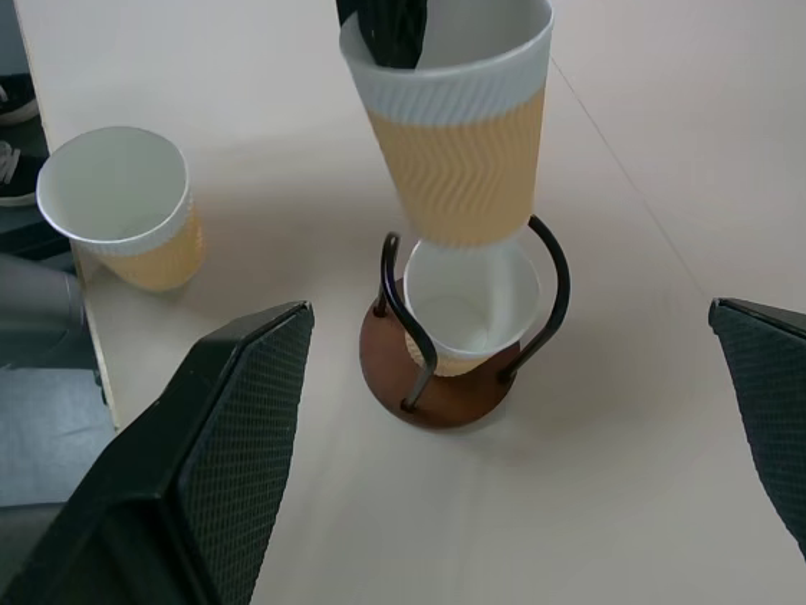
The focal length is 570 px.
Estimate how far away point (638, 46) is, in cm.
51.0
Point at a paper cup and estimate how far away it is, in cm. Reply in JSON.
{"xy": [112, 187], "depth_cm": 32.1}
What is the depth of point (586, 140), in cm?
45.4
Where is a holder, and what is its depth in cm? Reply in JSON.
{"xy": [457, 400], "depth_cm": 34.2}
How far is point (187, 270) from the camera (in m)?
0.340
